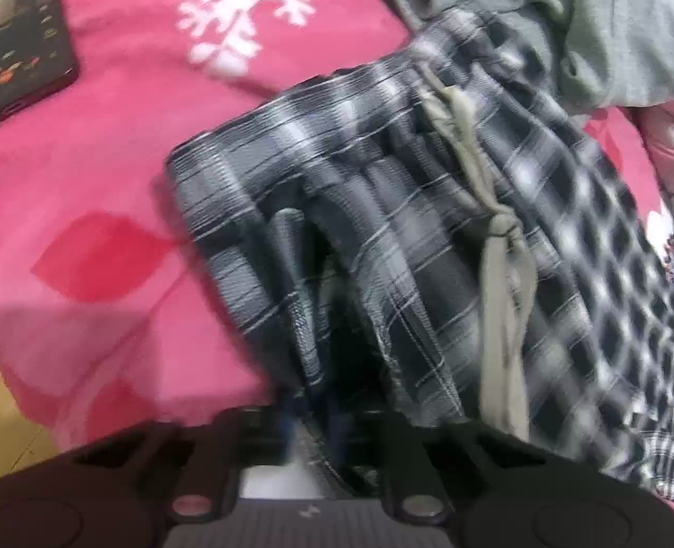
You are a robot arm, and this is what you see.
viewer distance to point (442,127) (centimeters):
18
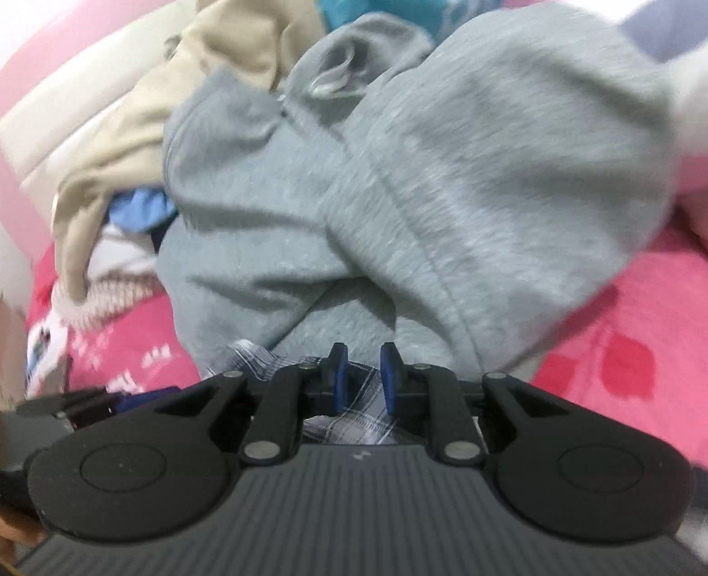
viewer distance to point (227,113) (centimeters):
26
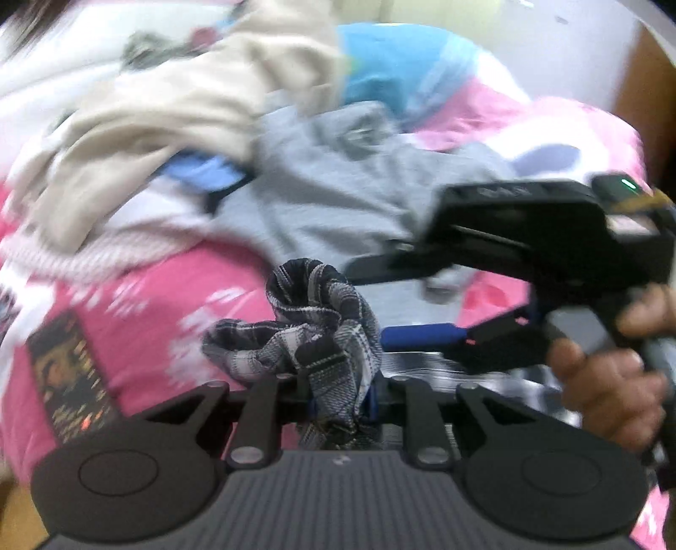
viewer distance to point (336,515) (centimeters):
4
